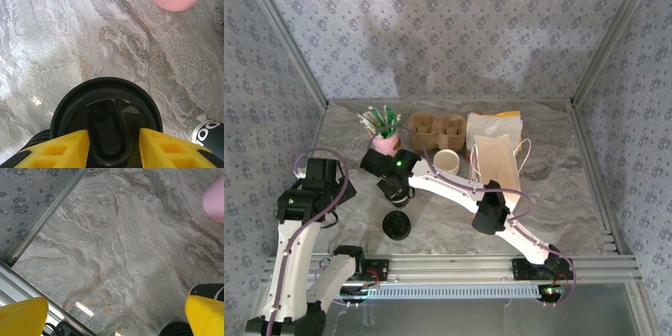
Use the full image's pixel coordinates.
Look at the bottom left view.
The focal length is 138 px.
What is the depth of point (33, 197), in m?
0.316
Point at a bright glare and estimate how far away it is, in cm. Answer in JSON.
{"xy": [82, 306], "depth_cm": 29.9}
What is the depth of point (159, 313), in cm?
29.4
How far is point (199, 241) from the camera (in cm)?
31.3
